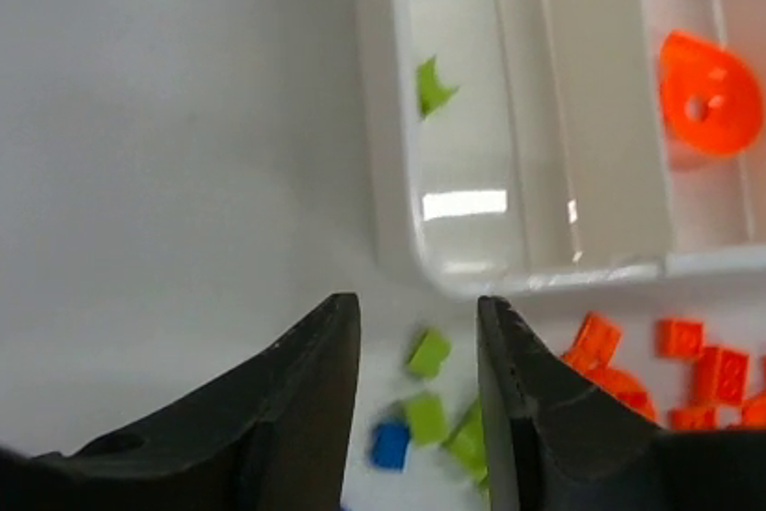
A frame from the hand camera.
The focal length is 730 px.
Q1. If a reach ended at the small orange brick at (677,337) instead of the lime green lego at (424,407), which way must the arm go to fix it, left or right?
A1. Left.

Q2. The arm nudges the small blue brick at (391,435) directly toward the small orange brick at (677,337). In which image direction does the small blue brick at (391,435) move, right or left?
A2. Right.

